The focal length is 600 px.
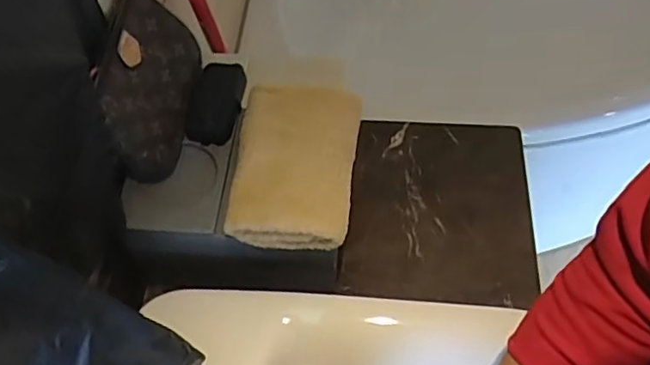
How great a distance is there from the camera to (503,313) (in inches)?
22.77

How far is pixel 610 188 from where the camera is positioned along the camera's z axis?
134.3 centimetres

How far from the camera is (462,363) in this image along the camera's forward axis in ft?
1.915

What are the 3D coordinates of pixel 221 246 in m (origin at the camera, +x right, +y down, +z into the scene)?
(-0.106, 0.066, 0.614)

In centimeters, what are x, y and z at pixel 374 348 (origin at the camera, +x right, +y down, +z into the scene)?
(4.9, 16.4, 59.4)

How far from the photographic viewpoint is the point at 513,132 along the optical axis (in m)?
0.857

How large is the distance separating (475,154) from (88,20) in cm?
51.1

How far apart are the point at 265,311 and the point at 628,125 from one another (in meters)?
0.940

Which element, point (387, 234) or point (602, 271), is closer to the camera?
point (602, 271)

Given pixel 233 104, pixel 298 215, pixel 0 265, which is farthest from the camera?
pixel 233 104

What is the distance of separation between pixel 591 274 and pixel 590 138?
88.6cm

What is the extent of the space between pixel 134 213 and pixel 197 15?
339mm

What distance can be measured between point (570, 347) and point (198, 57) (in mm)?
518

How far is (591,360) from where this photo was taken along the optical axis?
15.53 inches

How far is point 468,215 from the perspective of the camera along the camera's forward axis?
29.89 inches

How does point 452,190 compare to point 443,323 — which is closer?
point 443,323

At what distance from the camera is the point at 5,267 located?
0.317m

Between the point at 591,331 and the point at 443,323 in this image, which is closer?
the point at 591,331

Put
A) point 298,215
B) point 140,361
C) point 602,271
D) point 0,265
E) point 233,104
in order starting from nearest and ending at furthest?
point 0,265, point 602,271, point 140,361, point 298,215, point 233,104

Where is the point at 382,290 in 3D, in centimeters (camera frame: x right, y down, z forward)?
(6.6, 12.6, 70.2)

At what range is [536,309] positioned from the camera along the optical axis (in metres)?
0.421

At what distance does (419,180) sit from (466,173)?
2.62 inches

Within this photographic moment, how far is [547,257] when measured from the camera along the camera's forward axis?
160.4 cm
